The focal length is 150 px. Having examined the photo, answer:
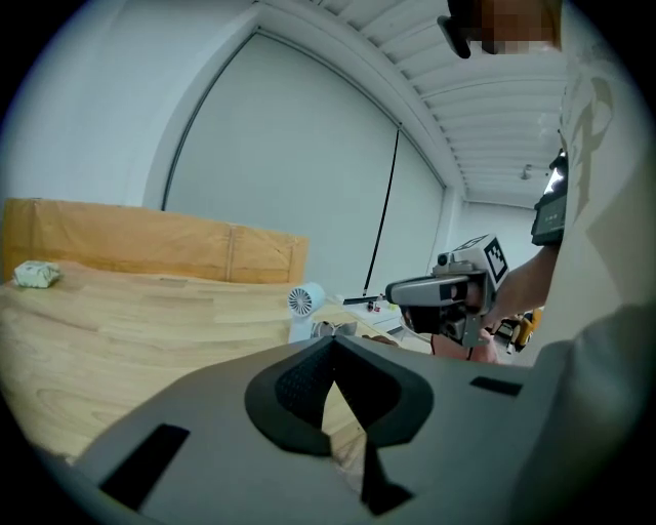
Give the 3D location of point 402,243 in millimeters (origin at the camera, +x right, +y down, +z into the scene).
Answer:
(919, -236, 1860)

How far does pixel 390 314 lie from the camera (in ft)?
5.409

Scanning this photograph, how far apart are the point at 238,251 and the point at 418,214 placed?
2.236 meters

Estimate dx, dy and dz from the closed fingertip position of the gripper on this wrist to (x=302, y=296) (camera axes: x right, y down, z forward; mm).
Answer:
(-58, 11, 168)

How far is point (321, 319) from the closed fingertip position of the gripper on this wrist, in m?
0.452

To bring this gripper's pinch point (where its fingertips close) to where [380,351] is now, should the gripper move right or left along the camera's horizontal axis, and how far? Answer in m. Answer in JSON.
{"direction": "right", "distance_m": 0.022}

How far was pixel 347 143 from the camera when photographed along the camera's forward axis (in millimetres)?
1130

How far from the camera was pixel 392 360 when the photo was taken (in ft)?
0.227

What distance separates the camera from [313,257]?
3.917 ft

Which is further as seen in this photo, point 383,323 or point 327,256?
point 383,323

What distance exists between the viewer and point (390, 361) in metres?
0.069

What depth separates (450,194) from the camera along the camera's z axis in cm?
241.6

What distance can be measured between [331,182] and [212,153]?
84.1cm

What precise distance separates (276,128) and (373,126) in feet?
3.341

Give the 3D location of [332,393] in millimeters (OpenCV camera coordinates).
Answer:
(5, 248, 241)

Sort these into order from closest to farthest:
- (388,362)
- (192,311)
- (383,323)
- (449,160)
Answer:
1. (388,362)
2. (192,311)
3. (383,323)
4. (449,160)

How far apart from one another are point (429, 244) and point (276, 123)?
270.1cm

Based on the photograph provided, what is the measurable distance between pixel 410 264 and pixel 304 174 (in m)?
1.847

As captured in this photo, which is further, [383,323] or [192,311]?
[383,323]

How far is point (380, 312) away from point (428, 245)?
162.8cm

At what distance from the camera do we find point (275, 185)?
91.8cm

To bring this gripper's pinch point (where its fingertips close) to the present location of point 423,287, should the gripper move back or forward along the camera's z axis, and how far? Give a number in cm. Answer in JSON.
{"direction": "forward", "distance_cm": 5.4}

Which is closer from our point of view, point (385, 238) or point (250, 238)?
point (250, 238)

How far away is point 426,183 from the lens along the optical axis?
2005 millimetres

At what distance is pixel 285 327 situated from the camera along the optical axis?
431 millimetres

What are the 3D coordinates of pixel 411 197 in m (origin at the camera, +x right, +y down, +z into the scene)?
(1.061, -0.844, 1.799)

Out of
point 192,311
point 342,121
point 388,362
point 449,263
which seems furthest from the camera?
point 342,121
